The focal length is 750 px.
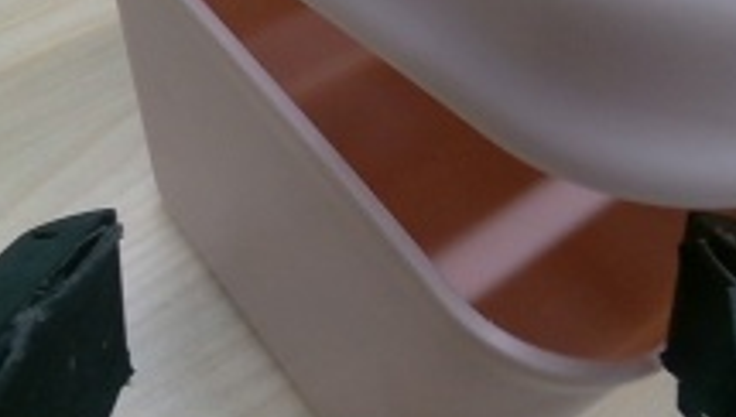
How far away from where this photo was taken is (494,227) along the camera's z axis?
0.267 metres

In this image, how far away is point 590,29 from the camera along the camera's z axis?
0.081 m

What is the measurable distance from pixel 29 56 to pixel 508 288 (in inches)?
7.96

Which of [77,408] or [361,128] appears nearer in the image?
[77,408]

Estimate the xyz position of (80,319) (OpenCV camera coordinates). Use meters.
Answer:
(-0.034, 0.013, 0.086)

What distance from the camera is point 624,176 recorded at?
0.086m

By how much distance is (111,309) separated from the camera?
96 mm

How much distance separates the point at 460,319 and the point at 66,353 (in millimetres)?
46

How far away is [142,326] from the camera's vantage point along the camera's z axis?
0.231m

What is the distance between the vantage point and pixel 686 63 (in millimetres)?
80

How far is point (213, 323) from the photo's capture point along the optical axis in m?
0.235

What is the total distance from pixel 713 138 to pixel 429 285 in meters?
0.036

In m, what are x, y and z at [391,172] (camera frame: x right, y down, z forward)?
(0.008, -0.013, 0.271)

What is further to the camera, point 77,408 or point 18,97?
point 18,97

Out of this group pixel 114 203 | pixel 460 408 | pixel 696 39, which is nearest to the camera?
pixel 696 39

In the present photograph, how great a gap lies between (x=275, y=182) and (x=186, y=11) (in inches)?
1.40

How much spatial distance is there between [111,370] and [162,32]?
0.090 metres

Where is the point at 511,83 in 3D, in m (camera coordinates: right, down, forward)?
(0.016, -0.014, 0.087)

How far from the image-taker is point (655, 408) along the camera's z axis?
0.240 m

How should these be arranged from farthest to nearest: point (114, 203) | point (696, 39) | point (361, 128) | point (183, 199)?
point (361, 128) → point (114, 203) → point (183, 199) → point (696, 39)

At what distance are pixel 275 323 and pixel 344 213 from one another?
103mm

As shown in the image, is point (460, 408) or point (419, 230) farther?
point (419, 230)

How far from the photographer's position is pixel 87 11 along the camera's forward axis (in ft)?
0.987
